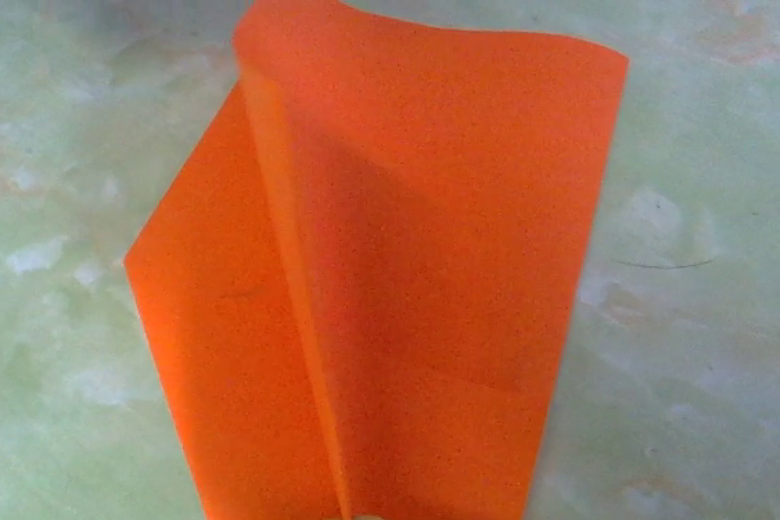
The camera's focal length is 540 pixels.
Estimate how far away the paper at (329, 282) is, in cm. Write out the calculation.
Real size: about 9.9 cm
Opposite edges: (138, 238), (564, 337)
Size in pixels = sqrt((564 - 138)^2 + (337 - 238)^2) = 437 px
Depth = focal length * real size / size in pixels = 540 * 9.9 / 437 = 12.2 cm
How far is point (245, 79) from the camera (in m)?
0.147
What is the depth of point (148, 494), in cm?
10.5
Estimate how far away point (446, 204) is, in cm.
12.5
